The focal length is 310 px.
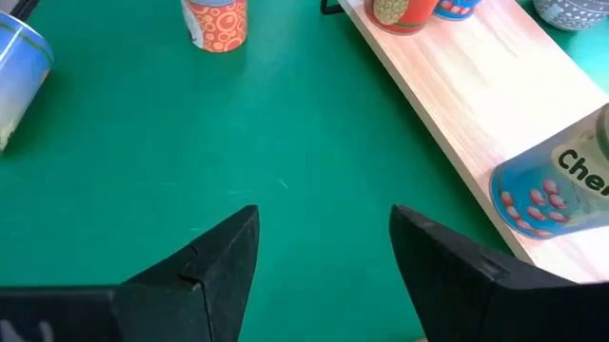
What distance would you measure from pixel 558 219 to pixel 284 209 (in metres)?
0.195

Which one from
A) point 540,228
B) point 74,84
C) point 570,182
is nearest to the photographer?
point 570,182

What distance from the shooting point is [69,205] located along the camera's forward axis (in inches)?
9.68

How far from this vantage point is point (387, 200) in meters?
0.283

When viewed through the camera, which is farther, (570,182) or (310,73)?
(310,73)

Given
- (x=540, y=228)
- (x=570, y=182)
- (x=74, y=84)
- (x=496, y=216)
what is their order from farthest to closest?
1. (x=74, y=84)
2. (x=496, y=216)
3. (x=540, y=228)
4. (x=570, y=182)

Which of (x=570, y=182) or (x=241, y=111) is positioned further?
(x=241, y=111)

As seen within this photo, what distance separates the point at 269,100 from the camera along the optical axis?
1.017 ft

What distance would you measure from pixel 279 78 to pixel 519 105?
234 mm

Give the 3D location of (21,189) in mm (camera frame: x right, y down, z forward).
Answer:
(-224, 16, 246)

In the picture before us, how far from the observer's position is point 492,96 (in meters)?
0.292

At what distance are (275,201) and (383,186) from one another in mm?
101

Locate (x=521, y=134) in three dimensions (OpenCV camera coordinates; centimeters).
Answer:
(19.9, -3.2, 27.8)

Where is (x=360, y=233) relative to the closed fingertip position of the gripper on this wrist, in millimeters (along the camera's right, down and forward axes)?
(39, 36, 158)

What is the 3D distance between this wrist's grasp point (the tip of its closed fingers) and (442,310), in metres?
0.044

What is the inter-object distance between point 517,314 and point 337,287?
0.207m

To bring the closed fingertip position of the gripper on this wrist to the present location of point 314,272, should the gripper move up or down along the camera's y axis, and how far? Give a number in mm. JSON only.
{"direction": "down", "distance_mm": 64}

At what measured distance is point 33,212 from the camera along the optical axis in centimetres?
24.1

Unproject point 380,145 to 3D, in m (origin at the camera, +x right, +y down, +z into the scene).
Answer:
(0.077, -0.024, 0.305)

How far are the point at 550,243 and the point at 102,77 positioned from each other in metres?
0.414

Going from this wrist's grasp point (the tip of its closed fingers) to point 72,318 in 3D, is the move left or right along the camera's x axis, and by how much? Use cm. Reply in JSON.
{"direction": "left", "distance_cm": 3.7}

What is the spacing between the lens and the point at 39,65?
24.6 centimetres

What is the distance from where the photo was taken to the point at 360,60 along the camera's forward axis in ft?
1.136

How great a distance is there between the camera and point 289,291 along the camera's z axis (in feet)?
0.793

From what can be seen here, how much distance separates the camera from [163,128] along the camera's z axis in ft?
0.926

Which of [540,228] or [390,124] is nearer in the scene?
[540,228]

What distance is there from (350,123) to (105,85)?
0.238 m
